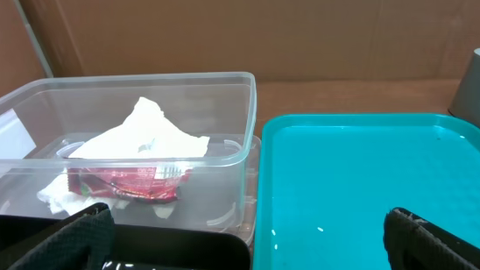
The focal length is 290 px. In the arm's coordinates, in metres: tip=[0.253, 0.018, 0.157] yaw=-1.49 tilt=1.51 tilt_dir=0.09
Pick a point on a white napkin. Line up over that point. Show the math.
White napkin: at (147, 138)
Going straight down, the gripper lands: below the picture
Offset right in the picture ~ -0.136 m
Offset up in the picture ~ 0.231 m
Picture right, in the arm's axes = (cos(yaw), sin(yaw)) = (cos(-1.49), sin(-1.49)) = (0.081, -0.997)
Picture up, in the arm's axes = (-sin(yaw), cos(yaw)) = (0.997, 0.081)
Move = offset right * picture right + offset up * picture up = -0.136 * (0.081, -0.997) + 0.231 * (0.997, 0.081) = (0.219, 0.154) m
Goal = tip + move = (0.253, 0.018) + (0.219, 0.154) = (0.472, 0.172) m
Distance to move = sqrt(0.219**2 + 0.154**2) = 0.268 m
Lined up before moving (within 0.02 m)? 0.268 >= 0.02, so no
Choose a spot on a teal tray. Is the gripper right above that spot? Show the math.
Teal tray: at (351, 166)
Going straight down, the gripper lands: below the picture
Offset right in the picture ~ 0.121 m
Offset up in the picture ~ 0.218 m
Picture right, in the arm's axes = (cos(yaw), sin(yaw)) = (cos(-1.49), sin(-1.49)) = (0.081, -0.997)
Picture up, in the arm's axes = (-sin(yaw), cos(yaw)) = (0.997, 0.081)
Move = offset right * picture right + offset up * picture up = 0.121 * (0.081, -0.997) + 0.218 * (0.997, 0.081) = (0.227, -0.103) m
Goal = tip + move = (0.253, 0.018) + (0.227, -0.103) = (0.480, -0.085) m
Distance to move = sqrt(0.227**2 + (-0.103)**2) = 0.249 m
Lined up (within 0.02 m)? 0.249 >= 0.02, so no
